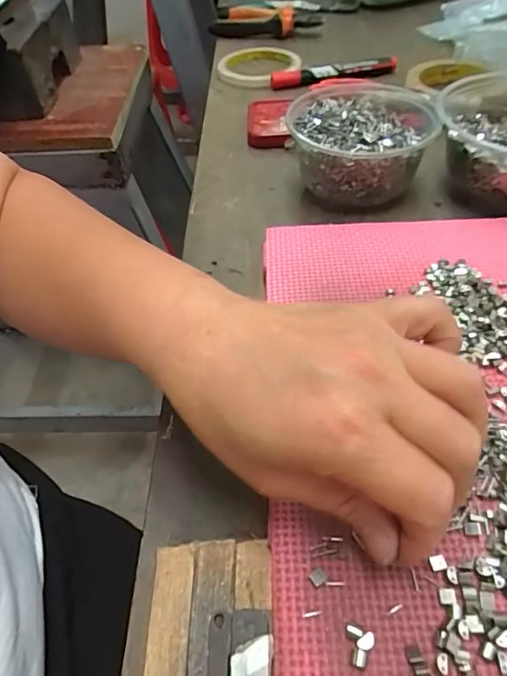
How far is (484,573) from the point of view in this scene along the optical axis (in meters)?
0.200

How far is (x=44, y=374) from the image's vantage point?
1204 mm

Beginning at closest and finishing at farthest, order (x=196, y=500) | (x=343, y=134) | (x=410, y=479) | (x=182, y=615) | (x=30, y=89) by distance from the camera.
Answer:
(x=410, y=479) < (x=182, y=615) < (x=196, y=500) < (x=343, y=134) < (x=30, y=89)

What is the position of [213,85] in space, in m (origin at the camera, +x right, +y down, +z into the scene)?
(-0.045, -0.286, 0.560)

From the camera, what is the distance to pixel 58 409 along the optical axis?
93.3 cm

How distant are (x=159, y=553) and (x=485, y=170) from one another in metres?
0.329

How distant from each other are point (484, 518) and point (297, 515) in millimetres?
81

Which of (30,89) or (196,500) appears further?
(30,89)

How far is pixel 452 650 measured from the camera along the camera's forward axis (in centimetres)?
18.1

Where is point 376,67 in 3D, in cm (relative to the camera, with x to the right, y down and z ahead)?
(13.8, -30.5, 55.7)

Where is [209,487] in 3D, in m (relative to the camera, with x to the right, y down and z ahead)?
(-0.022, 0.076, 0.251)

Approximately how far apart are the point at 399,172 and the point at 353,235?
5.5 centimetres

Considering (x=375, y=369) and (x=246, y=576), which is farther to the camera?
(x=246, y=576)

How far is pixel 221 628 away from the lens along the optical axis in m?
0.180

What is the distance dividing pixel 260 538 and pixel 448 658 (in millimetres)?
88

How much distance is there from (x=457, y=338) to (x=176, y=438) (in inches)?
6.03

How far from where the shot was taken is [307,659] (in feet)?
0.612

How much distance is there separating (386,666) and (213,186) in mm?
367

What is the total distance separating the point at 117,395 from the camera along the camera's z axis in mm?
1160

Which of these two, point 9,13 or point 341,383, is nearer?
point 341,383

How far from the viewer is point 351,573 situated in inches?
8.08

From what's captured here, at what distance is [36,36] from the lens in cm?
61.3

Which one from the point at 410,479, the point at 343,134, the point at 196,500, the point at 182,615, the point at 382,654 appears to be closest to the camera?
the point at 410,479
